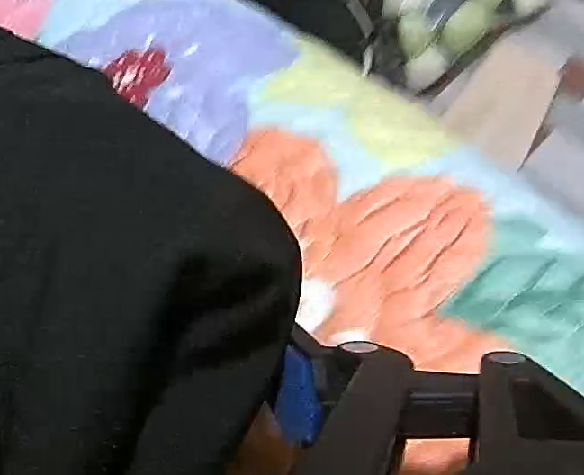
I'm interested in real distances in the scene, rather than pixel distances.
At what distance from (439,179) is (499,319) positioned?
0.176 feet

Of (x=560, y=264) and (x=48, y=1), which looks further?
(x=48, y=1)

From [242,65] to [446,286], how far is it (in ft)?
0.460

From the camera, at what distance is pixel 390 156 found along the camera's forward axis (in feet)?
0.689

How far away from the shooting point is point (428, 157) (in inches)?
8.07

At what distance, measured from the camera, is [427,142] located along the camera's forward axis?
0.694 ft

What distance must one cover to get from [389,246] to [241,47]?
133 millimetres

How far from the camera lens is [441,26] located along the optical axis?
93.0cm

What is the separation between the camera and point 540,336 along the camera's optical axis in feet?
0.504

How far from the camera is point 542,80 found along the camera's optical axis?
907 millimetres

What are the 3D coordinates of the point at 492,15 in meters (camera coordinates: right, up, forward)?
(0.318, 0.319, 0.947)

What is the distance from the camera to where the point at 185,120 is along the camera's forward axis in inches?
10.10

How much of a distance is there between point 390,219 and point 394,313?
33 mm

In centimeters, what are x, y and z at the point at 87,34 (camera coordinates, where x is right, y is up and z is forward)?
(-10.6, 10.8, 33.2)

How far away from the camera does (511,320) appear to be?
158 mm

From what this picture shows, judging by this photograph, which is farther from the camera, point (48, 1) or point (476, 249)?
point (48, 1)

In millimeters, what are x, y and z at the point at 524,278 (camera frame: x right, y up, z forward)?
(60, -11, 165)

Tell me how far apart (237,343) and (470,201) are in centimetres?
9.6

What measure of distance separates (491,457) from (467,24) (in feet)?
3.123

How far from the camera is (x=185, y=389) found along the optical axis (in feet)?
0.387
